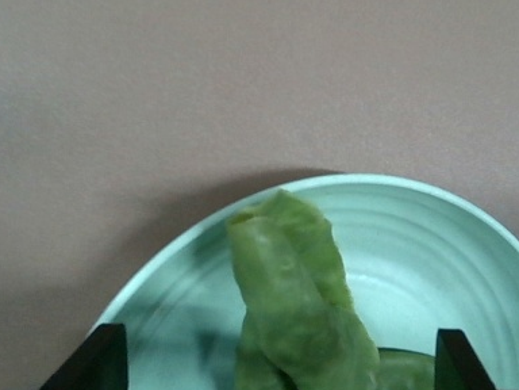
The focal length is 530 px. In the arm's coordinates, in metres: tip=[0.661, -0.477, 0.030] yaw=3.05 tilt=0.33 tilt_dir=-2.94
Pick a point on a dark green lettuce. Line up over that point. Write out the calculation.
Dark green lettuce: pixel (299, 339)
Spot straight below the gripper: (282, 353)
Error right in the picture ≈ 0.005 m
Error up in the picture ≈ 0.004 m
Picture right, in the arm's axes = (cos(yaw), sin(yaw)) = (cos(3.05), sin(3.05)) = (-0.996, 0.091)
Picture up, in the arm's axes = (-sin(yaw), cos(yaw)) = (-0.091, -0.996)
Move = error right × picture right + error up × picture up = 0.005 × (-0.996, 0.091) + 0.004 × (-0.091, -0.996) = (-0.005, -0.004) m
Goal = tip + move = (0.661, -0.477) + (-0.005, -0.004) = (0.656, -0.481) m
Length of the move = √((-0.005)² + (-0.004)²) = 0.006 m
Lined up before moving (within 0.02 m)? 0.006 < 0.02, so yes
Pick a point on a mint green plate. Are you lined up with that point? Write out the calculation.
Mint green plate: pixel (461, 257)
Spot straight below the gripper: (282, 353)
Error right in the picture ≈ 0.077 m
Error up in the picture ≈ 0.021 m
Picture right, in the arm's axes = (cos(yaw), sin(yaw)) = (cos(3.05), sin(3.05)) = (-0.996, 0.091)
Picture up, in the arm's axes = (-sin(yaw), cos(yaw)) = (-0.091, -0.996)
Move = error right × picture right + error up × picture up = 0.077 × (-0.996, 0.091) + 0.021 × (-0.091, -0.996) = (-0.079, -0.014) m
Goal = tip + move = (0.661, -0.477) + (-0.079, -0.014) = (0.582, -0.491) m
Length of the move = √((-0.079)² + (-0.014)²) = 0.080 m
Lined up (within 0.02 m)? 0.080 ≥ 0.02, so no
